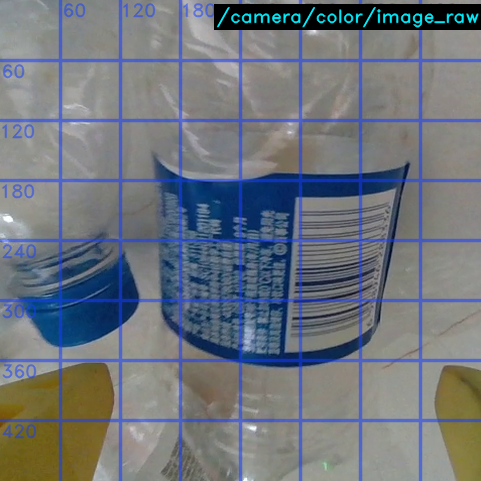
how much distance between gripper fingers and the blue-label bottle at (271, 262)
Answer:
I'd put it at 35 mm.
